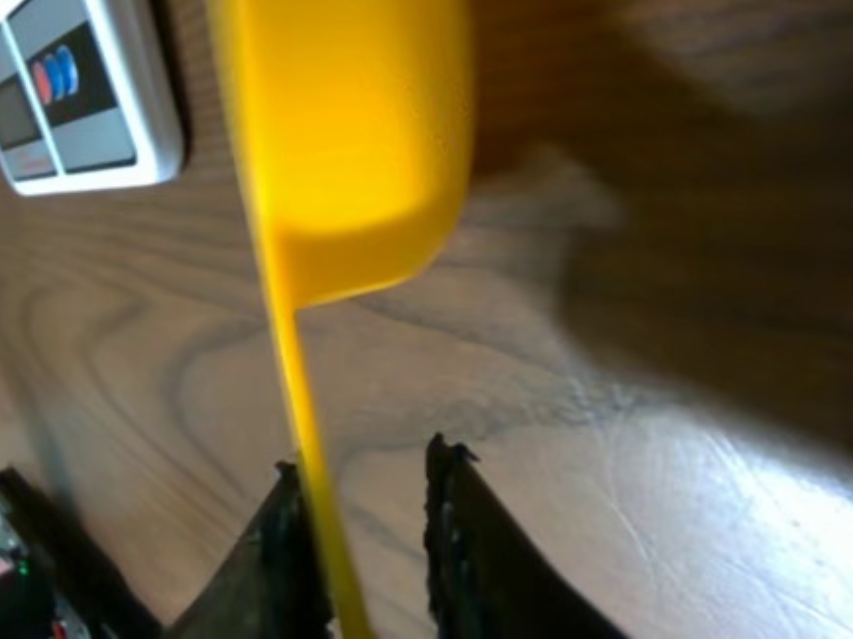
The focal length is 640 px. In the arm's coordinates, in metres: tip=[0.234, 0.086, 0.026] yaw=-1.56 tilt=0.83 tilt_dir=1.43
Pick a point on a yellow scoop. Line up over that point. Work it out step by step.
Yellow scoop: pixel (341, 28)
Going straight down, the gripper lands at: (518, 416)
Gap right in the image ≈ -0.017 m
Gap up in the image ≈ 0.069 m
Image right, in the arm's axes = (cos(yaw), sin(yaw)) = (cos(-1.56), sin(-1.56)) = (0.011, -1.000)
Image up, in the arm's axes = (-sin(yaw), cos(yaw)) = (1.000, 0.011)
Move = gap right × image right + gap up × image up = -0.017 × (0.011, -1.000) + 0.069 × (1.000, 0.011) = (0.069, 0.018) m
Goal = tip + move = (0.234, 0.086) + (0.069, 0.018) = (0.303, 0.104) m
Length of the move = √(0.069² + 0.018²) = 0.071 m
Already lined up (within 0.02 m)? 0.071 ≥ 0.02, so no
